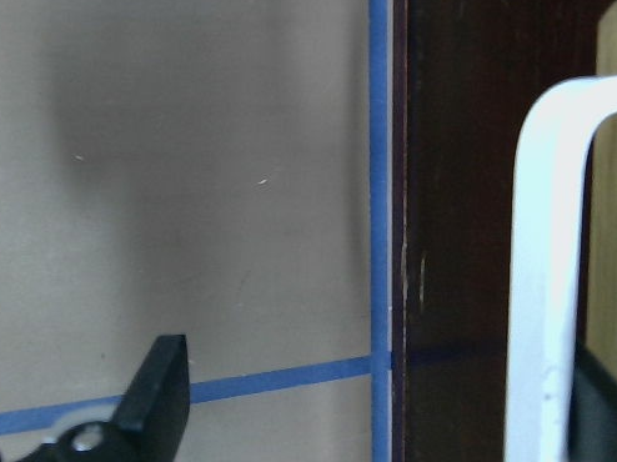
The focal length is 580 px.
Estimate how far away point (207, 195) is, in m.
0.27
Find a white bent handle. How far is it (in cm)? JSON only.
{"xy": [560, 125], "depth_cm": 13.0}
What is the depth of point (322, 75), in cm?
27.9
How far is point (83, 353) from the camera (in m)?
0.26
